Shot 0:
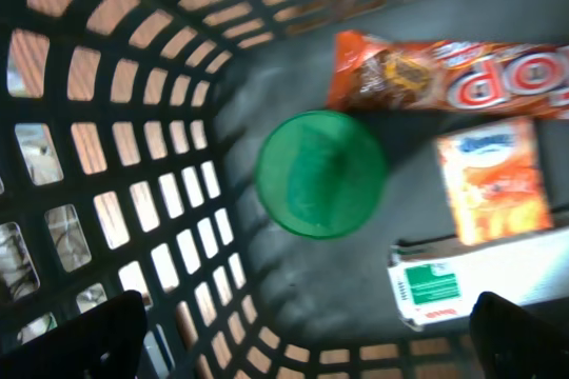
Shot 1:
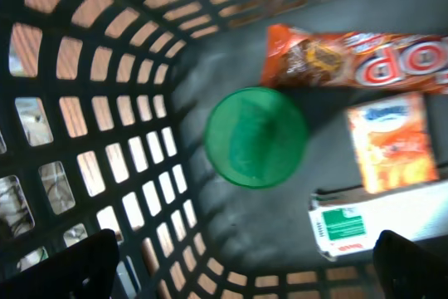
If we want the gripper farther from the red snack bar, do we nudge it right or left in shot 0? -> left
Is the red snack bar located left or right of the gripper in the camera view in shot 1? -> right
